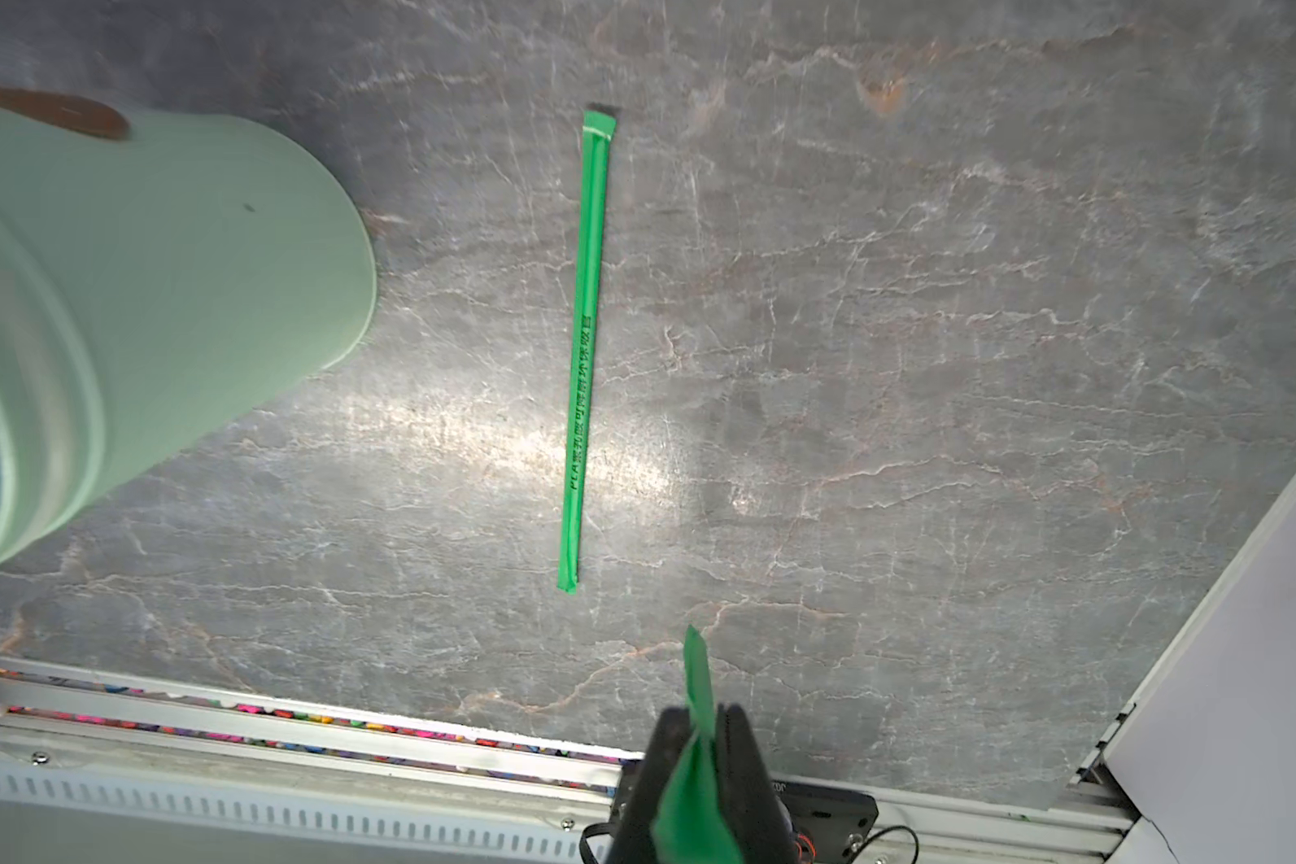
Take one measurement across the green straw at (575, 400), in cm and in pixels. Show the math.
Actual size ≈ 23.5 cm
Edge pixels: (559, 588), (600, 112)
Apparent size = √((600 - 559)² + (588 - 112)²) = 478 px
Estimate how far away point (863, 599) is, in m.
0.341
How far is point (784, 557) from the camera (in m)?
0.327
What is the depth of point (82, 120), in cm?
15.3
